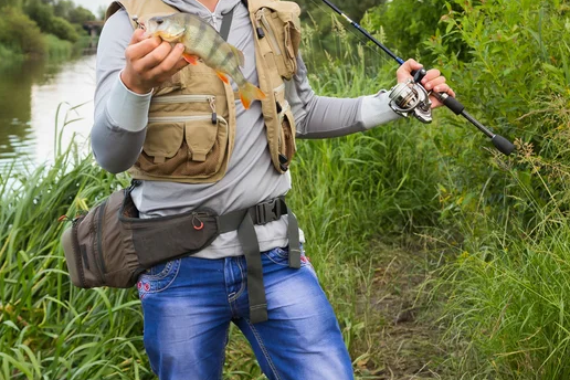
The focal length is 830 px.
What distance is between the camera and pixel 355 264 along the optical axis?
4.78m

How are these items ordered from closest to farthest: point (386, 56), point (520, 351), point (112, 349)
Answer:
point (520, 351)
point (112, 349)
point (386, 56)

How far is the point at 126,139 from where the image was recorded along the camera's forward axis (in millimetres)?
2000

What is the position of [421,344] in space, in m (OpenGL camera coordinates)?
(0.62, -0.70, -3.80)

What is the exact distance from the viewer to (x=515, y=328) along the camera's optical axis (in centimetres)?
294

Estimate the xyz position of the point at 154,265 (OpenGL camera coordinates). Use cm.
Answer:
(-36, -21, -228)

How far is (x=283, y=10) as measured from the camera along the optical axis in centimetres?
241

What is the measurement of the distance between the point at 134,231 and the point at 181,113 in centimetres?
36

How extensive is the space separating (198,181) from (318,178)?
8.92 feet

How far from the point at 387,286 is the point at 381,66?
2436 millimetres

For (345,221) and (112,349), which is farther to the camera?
(345,221)

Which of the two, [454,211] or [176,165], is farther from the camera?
[454,211]

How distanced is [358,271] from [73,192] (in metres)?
1.70

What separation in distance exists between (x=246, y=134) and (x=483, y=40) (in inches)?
61.1

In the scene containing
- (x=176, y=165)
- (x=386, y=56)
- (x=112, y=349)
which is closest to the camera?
(x=176, y=165)

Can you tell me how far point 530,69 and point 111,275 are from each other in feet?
6.64

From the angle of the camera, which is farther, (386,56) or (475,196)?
(386,56)

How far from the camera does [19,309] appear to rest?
3666 mm

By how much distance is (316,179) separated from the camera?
516cm

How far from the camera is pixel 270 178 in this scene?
2.33 m

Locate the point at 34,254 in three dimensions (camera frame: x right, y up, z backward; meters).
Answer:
(-1.30, -0.34, -4.30)

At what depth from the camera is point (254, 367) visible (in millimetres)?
3558

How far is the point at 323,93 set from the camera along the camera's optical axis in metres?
5.78
